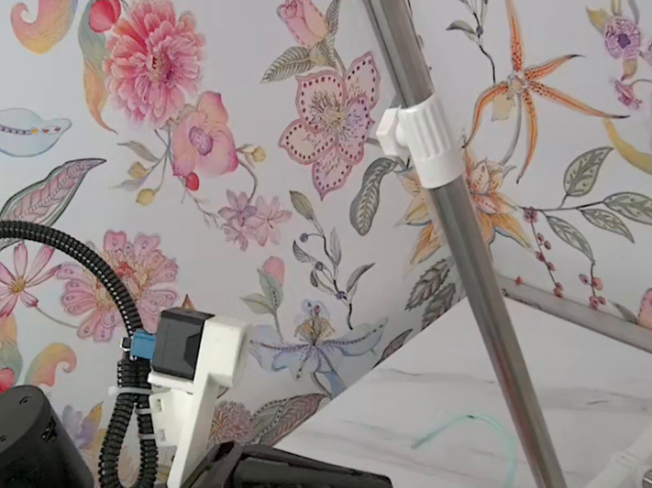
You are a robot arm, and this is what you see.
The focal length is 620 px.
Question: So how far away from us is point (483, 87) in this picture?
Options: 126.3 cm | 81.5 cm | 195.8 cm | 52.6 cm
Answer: 81.5 cm

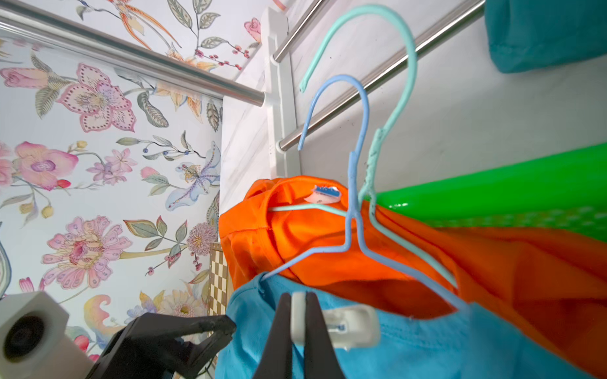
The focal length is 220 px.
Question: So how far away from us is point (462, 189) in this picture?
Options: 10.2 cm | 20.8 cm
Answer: 10.2 cm

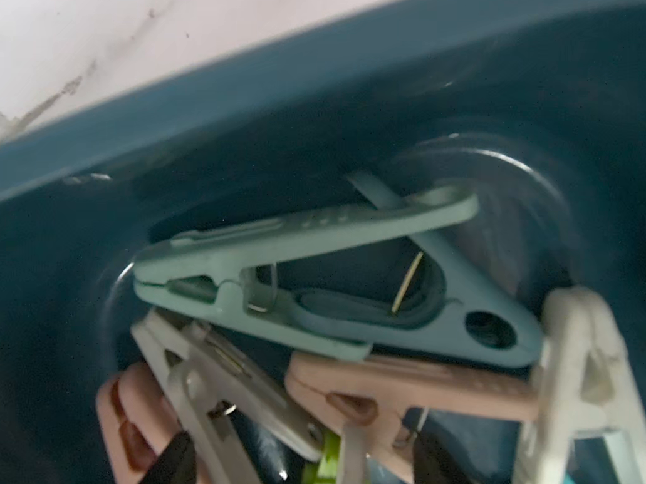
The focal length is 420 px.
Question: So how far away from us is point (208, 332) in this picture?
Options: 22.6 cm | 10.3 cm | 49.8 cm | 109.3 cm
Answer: 10.3 cm

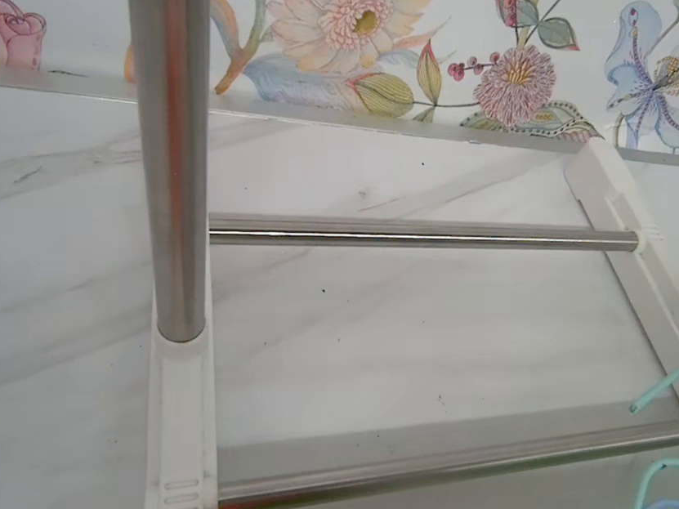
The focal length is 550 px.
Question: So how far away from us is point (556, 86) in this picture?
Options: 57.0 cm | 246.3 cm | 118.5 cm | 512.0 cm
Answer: 57.0 cm

